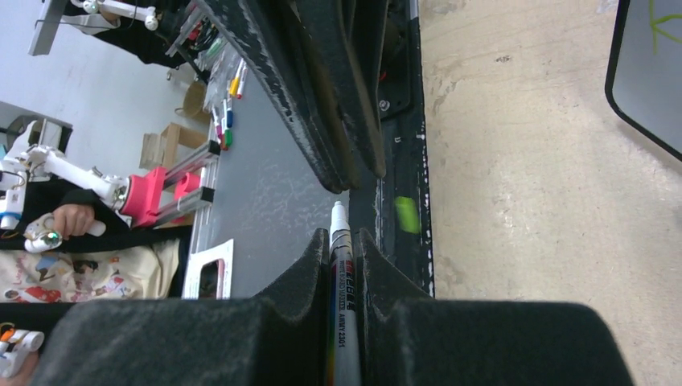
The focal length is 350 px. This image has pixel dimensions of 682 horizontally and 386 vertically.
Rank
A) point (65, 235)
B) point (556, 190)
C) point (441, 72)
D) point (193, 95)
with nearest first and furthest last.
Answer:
point (556, 190) → point (441, 72) → point (65, 235) → point (193, 95)

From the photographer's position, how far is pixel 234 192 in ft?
2.198

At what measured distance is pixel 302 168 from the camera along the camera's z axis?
20.70 inches

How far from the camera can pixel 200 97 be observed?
2.655 meters

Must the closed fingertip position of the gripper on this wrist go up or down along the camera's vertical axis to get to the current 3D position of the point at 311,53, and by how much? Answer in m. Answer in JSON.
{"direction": "up", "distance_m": 0.064}

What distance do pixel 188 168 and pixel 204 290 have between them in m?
0.333

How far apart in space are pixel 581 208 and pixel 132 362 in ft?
1.002

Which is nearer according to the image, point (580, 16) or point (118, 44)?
point (580, 16)

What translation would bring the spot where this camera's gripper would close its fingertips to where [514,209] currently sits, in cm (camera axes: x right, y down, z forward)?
(14.5, -1.6, 15.1)

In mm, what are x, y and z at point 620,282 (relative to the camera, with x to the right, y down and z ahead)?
(187, 58, 236)

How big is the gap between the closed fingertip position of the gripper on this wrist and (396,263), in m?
0.232

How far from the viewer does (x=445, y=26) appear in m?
0.405

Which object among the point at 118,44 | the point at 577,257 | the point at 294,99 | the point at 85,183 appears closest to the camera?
the point at 294,99

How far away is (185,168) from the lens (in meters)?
0.846

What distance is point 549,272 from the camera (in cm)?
26.8

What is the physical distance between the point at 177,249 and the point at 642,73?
3.101 ft

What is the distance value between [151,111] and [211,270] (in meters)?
2.360

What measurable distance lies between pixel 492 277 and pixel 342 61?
26.8cm

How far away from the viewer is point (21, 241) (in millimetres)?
685

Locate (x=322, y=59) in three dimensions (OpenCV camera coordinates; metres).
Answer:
(-0.006, -0.035, 0.088)

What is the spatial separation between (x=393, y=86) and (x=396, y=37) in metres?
0.061

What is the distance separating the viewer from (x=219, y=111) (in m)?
0.803

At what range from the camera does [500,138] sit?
0.323m

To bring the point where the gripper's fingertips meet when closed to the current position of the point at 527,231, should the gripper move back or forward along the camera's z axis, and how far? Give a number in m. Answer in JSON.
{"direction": "forward", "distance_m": 0.139}

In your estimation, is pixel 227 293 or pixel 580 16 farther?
pixel 227 293

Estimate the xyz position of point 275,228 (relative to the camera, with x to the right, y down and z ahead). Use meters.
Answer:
(-0.111, 0.047, 0.539)

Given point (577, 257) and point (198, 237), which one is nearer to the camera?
point (577, 257)
